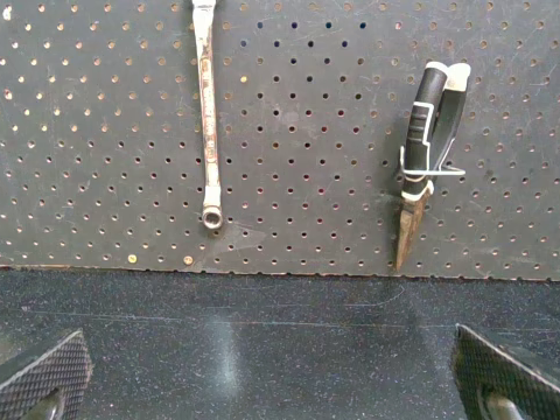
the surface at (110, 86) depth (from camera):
30.0 cm
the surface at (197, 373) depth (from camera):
25.9 cm
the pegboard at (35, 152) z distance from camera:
31.6 cm
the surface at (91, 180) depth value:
32.4 cm
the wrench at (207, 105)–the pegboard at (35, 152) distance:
15.9 cm
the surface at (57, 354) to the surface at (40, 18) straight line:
30.2 cm
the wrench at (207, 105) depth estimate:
29.6 cm
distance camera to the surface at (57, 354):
8.5 cm
